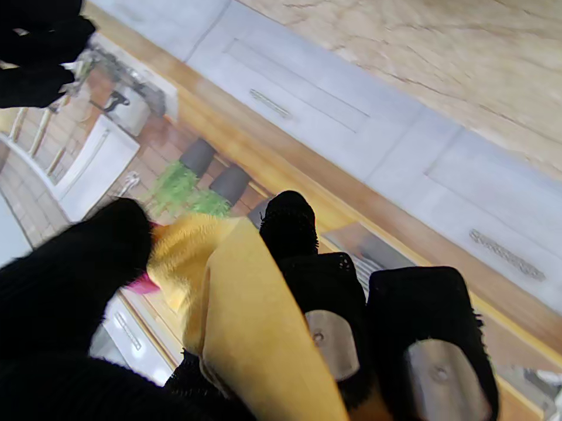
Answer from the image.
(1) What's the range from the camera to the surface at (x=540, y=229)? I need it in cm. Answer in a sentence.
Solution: The camera is separated from the surface at (x=540, y=229) by 33.6 cm.
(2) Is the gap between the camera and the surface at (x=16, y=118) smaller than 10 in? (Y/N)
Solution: N
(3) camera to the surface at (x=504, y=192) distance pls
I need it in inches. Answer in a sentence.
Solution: From where the picture was taken, the surface at (x=504, y=192) is about 13.9 in away.
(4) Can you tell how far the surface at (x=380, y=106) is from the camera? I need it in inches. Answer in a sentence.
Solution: The distance between the lens and the surface at (x=380, y=106) is 16.4 in.
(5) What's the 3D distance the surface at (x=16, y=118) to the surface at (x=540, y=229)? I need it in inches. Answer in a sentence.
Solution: The surface at (x=540, y=229) lies at a distance from the surface at (x=16, y=118) of about 34.5 in.
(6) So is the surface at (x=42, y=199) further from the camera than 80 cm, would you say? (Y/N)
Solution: N
